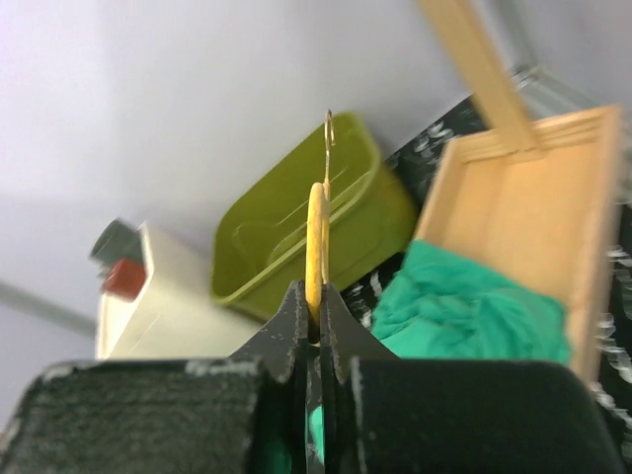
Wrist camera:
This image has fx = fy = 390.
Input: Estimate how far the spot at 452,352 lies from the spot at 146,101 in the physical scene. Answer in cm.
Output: Around 65.5 centimetres
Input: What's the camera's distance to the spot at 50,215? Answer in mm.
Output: Around 816 millimetres
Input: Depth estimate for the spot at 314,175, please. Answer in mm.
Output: Around 809 millimetres
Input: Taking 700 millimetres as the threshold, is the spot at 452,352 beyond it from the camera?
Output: No
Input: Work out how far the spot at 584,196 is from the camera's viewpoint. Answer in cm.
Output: Around 49.3 centimetres
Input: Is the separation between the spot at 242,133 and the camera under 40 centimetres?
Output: No
